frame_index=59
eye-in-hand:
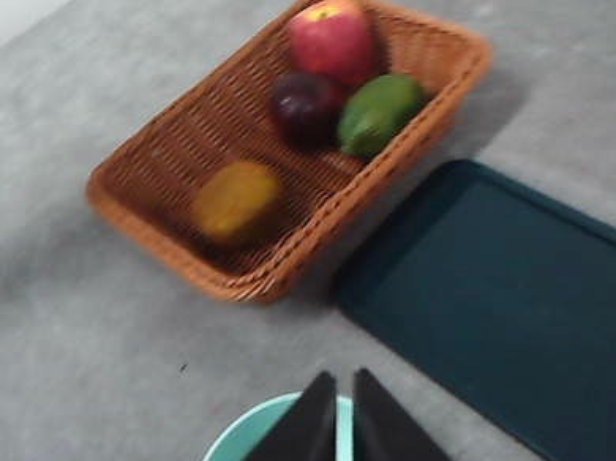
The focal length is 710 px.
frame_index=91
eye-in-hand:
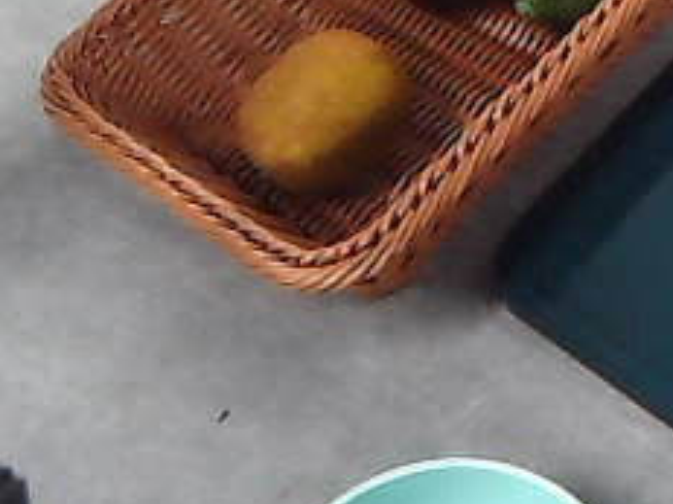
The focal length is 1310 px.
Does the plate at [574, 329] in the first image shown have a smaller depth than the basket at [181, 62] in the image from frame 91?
yep
